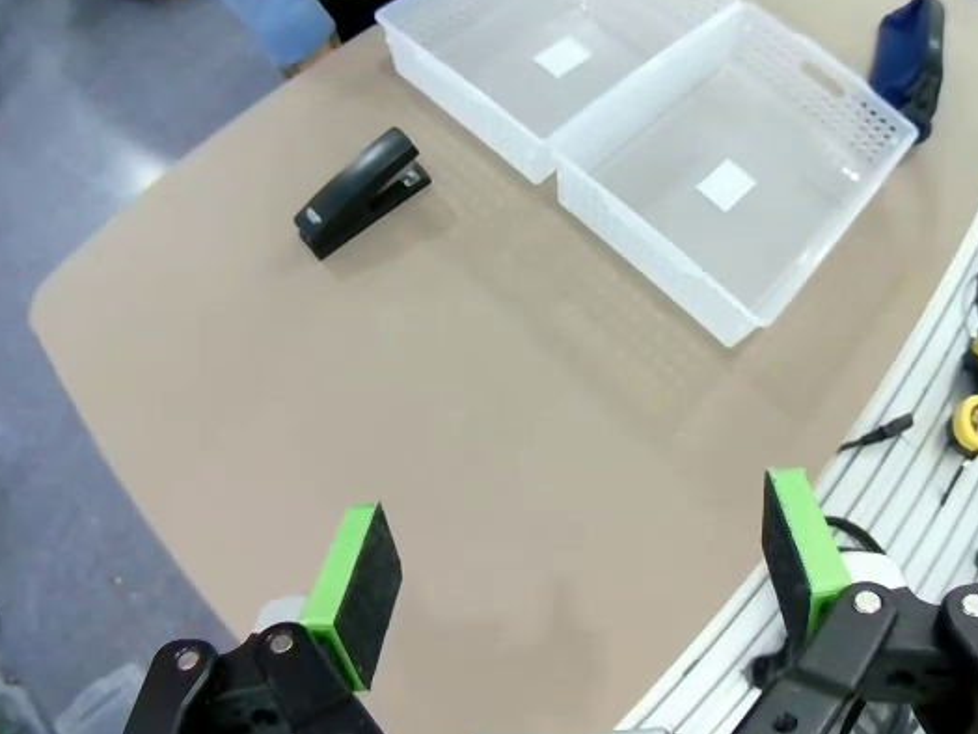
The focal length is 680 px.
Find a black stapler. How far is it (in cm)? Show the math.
Location: (384, 176)
Edges: (301, 238), (416, 152)
Size in pixels = sqrt((416 - 301)**2 + (238 - 152)**2) = 144 px
Real size ~ 11.4 cm
Distance = focal length * real size / size in pixels = 680 * 11.4 / 144 = 53.8 cm
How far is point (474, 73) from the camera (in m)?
0.627
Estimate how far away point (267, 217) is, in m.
0.554
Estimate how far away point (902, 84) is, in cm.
59.2
